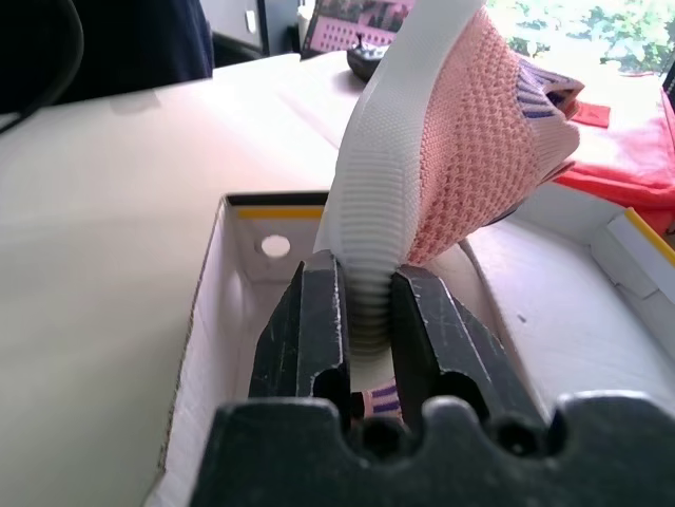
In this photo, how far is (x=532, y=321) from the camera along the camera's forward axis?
23.6cm

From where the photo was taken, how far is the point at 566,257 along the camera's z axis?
28.9 centimetres

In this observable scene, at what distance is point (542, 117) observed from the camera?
14.3 cm

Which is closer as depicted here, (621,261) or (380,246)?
(380,246)

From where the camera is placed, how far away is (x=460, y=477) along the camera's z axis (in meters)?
0.052

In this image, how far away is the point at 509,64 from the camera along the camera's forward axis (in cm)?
14.3

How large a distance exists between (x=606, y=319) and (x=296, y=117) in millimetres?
399

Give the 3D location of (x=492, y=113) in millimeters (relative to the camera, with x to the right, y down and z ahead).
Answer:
(50, -44, 131)

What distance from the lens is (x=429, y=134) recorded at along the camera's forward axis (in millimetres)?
113

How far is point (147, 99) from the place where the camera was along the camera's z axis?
1.884 ft

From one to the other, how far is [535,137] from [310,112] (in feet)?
1.386

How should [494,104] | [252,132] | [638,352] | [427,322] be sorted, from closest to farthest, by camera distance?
[427,322]
[494,104]
[638,352]
[252,132]

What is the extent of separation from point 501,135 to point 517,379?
90 mm

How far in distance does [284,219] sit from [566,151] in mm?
141

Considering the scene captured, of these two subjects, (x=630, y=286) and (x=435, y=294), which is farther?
(x=630, y=286)

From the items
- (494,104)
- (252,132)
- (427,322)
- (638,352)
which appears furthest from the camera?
(252,132)

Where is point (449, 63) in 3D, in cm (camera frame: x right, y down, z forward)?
(3.4, -5.5, 12.0)

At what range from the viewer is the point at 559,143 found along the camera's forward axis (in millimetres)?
146

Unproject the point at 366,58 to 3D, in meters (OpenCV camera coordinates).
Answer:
(0.047, -0.268, 0.572)

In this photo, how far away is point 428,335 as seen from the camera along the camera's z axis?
0.068 m

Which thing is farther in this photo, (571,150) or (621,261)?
(621,261)

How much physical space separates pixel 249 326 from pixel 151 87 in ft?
1.624
